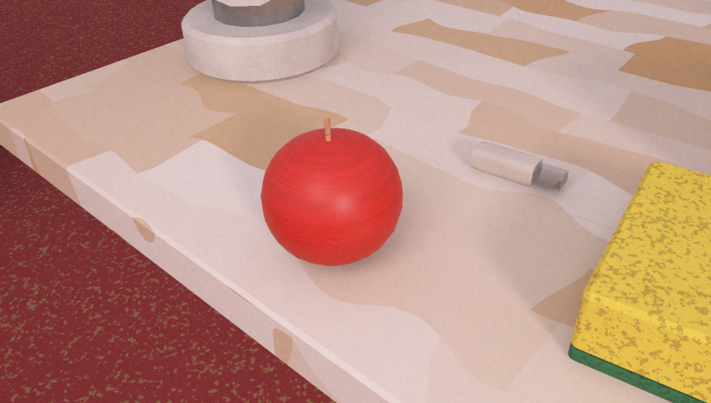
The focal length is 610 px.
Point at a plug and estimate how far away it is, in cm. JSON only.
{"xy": [516, 166], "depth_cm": 32.8}
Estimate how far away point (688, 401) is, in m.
0.215
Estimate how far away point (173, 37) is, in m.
2.697
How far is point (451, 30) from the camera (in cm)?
52.5
